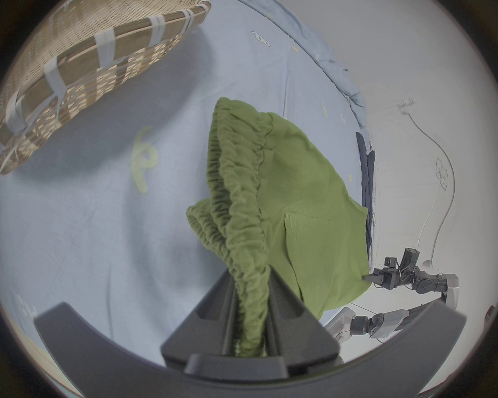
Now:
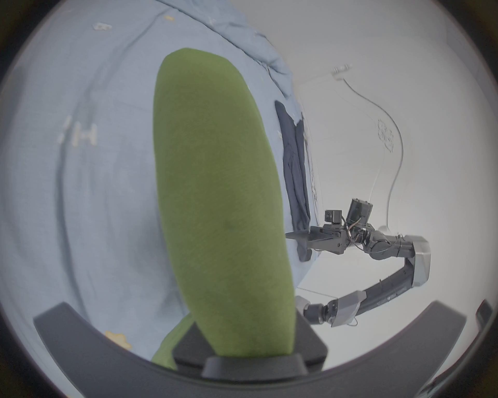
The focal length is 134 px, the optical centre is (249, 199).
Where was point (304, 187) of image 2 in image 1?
[370, 212]
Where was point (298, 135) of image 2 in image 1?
[369, 164]
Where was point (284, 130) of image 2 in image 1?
[362, 159]
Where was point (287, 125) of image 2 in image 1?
[364, 154]
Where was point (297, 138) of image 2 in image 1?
[368, 166]
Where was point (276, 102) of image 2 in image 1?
[357, 133]
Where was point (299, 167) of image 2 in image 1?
[369, 194]
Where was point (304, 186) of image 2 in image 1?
[370, 211]
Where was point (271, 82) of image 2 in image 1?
[351, 113]
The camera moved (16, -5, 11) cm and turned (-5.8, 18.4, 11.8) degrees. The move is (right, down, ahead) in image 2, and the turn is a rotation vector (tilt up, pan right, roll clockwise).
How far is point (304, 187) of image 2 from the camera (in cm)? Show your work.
Match in image 1: (370, 212)
Lens distortion: too large to triangulate
Depth by eye ~ 61.3 cm
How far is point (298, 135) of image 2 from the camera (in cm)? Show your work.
Match in image 1: (369, 164)
Lens distortion: too large to triangulate
Depth by eye ~ 63.8 cm
